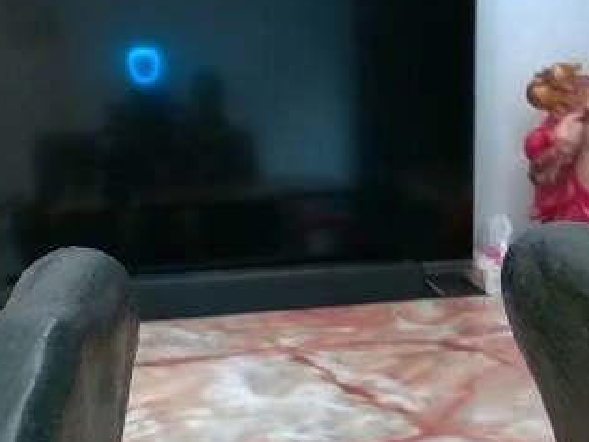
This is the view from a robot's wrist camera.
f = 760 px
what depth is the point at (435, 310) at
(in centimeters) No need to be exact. 84
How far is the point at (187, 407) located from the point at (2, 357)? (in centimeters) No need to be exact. 55
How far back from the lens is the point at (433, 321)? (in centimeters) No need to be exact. 80
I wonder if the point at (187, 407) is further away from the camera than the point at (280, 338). no
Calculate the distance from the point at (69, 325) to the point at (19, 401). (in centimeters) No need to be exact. 1
